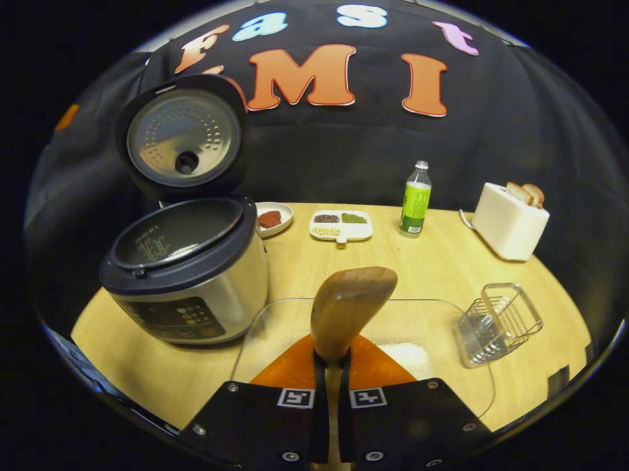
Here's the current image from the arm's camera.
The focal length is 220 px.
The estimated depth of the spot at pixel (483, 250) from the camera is 0.390m.
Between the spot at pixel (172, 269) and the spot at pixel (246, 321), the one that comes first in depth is the spot at pixel (172, 269).
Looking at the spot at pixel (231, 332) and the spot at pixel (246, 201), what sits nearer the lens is the spot at pixel (231, 332).
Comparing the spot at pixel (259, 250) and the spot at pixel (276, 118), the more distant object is the spot at pixel (276, 118).
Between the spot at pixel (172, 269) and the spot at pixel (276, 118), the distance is 0.625m.
